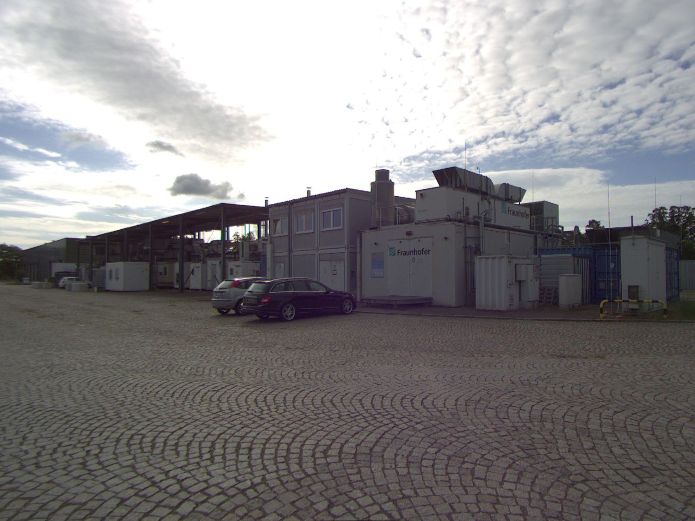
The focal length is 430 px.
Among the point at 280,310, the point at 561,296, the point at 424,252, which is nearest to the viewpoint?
the point at 280,310

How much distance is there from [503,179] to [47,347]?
20.8m

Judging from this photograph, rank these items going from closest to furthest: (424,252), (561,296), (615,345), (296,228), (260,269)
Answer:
(615,345) < (561,296) < (424,252) < (296,228) < (260,269)

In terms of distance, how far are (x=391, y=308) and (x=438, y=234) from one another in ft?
13.1

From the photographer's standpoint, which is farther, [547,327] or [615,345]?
[547,327]

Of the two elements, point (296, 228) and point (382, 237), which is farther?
point (296, 228)

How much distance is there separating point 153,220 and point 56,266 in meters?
40.7

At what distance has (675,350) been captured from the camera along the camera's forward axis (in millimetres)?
8666

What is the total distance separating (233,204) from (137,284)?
16.9 meters

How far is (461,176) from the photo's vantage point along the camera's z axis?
19.7m

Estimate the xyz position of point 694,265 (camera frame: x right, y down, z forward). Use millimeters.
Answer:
(28702, 429, 34173)

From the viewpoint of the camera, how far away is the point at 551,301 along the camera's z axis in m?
18.0

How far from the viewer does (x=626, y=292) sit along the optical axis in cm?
1461

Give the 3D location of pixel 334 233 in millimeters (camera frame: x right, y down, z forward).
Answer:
(-700, -1405, 23139)

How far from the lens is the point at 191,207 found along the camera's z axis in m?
37.3

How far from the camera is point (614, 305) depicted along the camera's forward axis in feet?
51.8

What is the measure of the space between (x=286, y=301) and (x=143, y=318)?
5389mm

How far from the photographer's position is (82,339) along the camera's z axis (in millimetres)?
9949

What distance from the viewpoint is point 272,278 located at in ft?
89.6

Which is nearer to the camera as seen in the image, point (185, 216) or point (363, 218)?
point (363, 218)

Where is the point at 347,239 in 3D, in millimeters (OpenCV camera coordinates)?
(9, -1082, 22635)

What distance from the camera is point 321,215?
946 inches

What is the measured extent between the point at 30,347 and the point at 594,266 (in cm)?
2055
